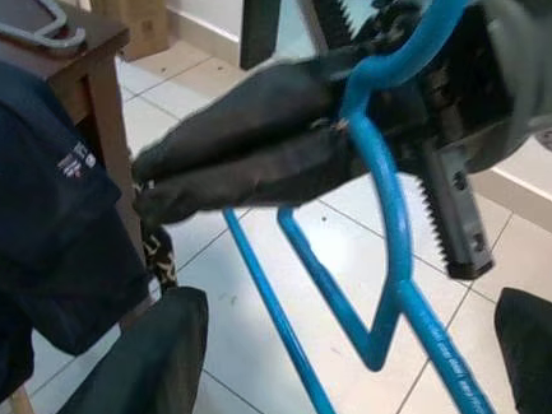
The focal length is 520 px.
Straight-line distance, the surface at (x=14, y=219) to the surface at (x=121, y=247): 5.5 in.
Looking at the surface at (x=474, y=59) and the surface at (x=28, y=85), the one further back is the surface at (x=28, y=85).
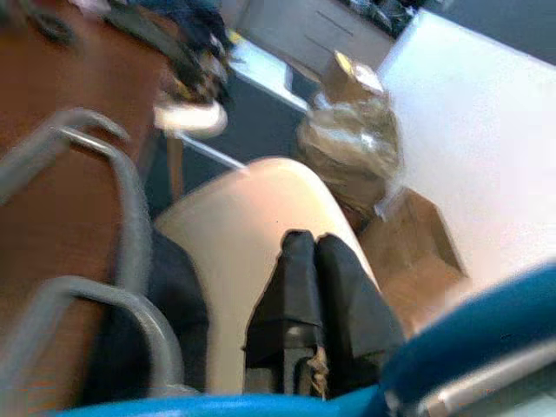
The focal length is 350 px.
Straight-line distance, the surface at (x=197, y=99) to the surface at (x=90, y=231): 34.9 in.
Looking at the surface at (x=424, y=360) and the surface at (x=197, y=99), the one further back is the surface at (x=197, y=99).
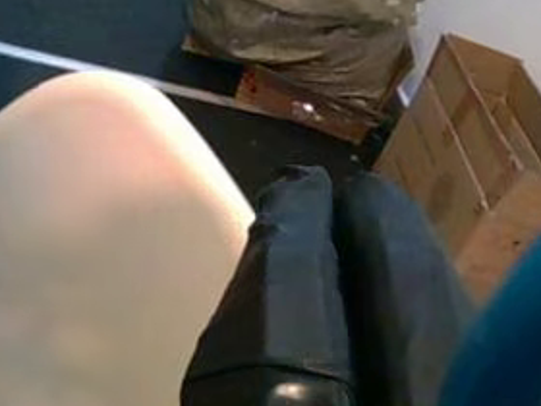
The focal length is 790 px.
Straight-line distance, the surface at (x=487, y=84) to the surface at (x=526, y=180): 16.4 in.
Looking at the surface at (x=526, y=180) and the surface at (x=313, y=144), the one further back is the surface at (x=313, y=144).
